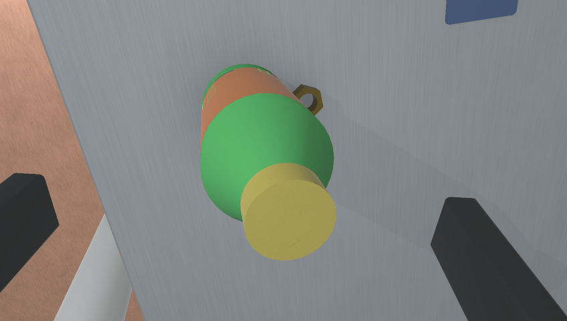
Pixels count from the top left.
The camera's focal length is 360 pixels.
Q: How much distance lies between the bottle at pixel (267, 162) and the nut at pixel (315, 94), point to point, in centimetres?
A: Somewhere around 12.2 cm.
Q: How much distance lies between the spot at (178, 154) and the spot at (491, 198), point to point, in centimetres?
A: Somewhere around 26.6 cm.
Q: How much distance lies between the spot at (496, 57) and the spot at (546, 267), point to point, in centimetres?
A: Somewhere around 24.2 cm.
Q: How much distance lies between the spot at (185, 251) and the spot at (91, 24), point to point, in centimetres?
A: Somewhere around 16.7 cm.
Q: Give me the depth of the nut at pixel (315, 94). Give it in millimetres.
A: Depth: 235 mm.
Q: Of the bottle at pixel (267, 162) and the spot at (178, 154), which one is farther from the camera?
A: The spot at (178, 154) lies farther out.
